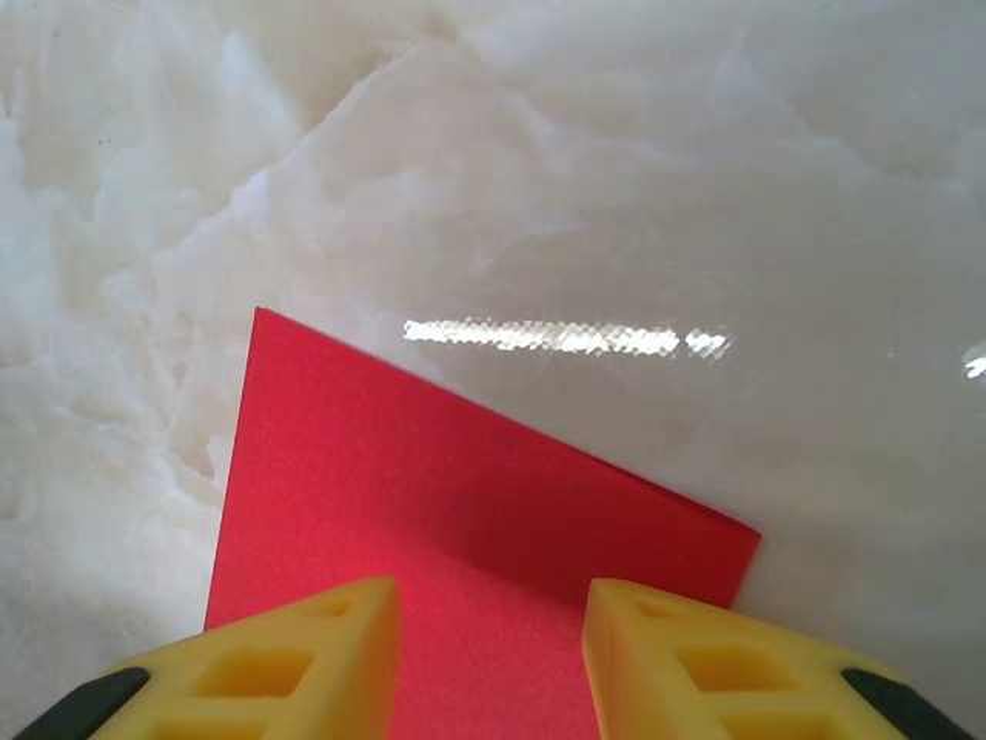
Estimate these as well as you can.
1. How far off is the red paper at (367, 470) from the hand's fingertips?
34 millimeters
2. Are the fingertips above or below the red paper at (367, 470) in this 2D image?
below
